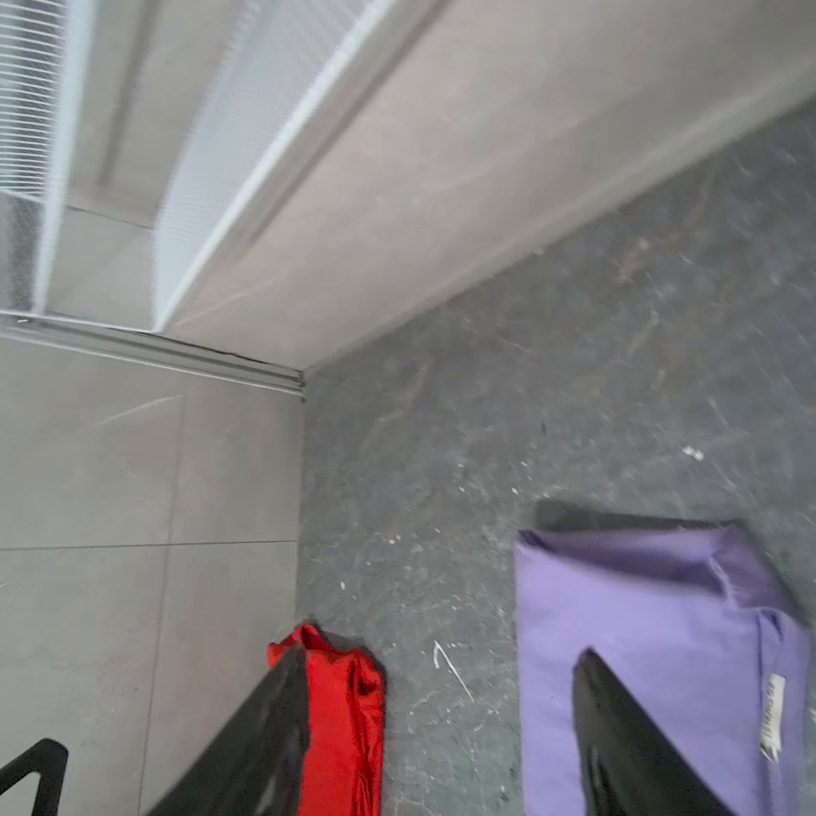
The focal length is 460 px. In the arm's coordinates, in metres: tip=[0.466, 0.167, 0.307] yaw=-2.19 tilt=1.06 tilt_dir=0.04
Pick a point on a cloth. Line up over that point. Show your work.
Cloth: pixel (675, 602)
Going straight down, the gripper lands at: (777, 591)
Gap right in the image ≈ -0.063 m
Gap up in the image ≈ -0.009 m
Image right, in the arm's axes = (cos(yaw), sin(yaw)) = (cos(-2.19), sin(-2.19)) = (-0.580, -0.814)
Image up, in the arm's axes = (-sin(yaw), cos(yaw)) = (0.814, -0.580)
Move = gap right × image right + gap up × image up = -0.063 × (-0.580, -0.814) + (-0.009) × (0.814, -0.580) = (0.029, 0.057) m
Target = tip + move = (0.466, 0.167) + (0.029, 0.057) = (0.495, 0.224) m
Length of the move = √(0.029² + 0.057²) = 0.064 m
Lined up before moving (within 0.02 m)? 0.064 ≥ 0.02, so no
